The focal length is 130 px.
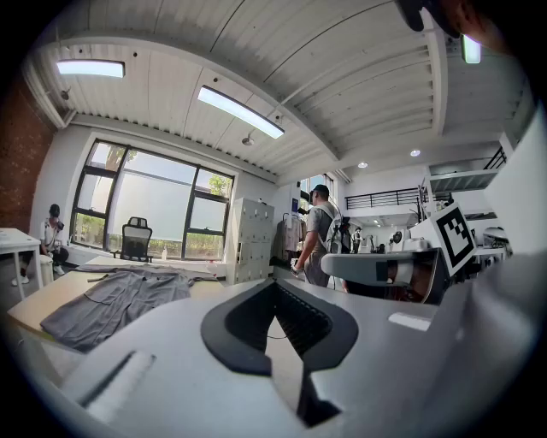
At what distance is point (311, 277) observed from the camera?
3.914 ft

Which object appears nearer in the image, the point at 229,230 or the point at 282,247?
the point at 229,230

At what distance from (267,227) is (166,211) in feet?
7.62

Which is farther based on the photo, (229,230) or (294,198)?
(294,198)

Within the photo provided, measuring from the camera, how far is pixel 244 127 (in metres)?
2.04

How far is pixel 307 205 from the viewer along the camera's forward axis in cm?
549.7

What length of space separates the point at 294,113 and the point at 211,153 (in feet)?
6.58

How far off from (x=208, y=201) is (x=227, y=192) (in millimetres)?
589

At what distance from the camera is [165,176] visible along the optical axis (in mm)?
2314

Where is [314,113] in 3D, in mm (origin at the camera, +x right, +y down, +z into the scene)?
(637, -1570, 1598)

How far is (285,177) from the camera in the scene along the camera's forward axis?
11.906ft

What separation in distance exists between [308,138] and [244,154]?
5.049ft

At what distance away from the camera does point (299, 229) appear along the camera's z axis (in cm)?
403.0

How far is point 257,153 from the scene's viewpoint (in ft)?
9.36

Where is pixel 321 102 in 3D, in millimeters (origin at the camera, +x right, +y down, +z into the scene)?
(689, -1592, 1375)

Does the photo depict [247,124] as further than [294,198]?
No

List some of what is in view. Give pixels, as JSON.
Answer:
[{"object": "grey coat", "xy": [111, 299]}]

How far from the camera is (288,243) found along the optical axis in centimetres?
375.8
